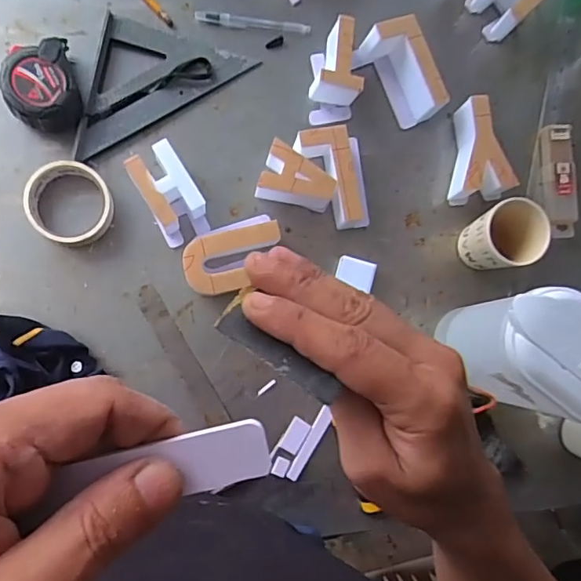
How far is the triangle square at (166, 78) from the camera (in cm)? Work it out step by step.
Opposite edges: (106, 13), (259, 64)
Actual span: about 18.7 cm
Span in the image = sqrt((259 - 106)^2 + (64 - 13)^2) = 161 px
Focal length: about 510 px
Depth = focal length * actual span / span in the image = 510 * 18.7 / 161 = 59.2 cm
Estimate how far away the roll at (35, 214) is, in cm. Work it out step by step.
Opposite edges: (22, 203), (114, 203)
Actual span: about 10.2 cm
Span in the image = 114 - 22 = 92 px
Depth = focal length * actual span / span in the image = 510 * 10.2 / 92 = 56.5 cm
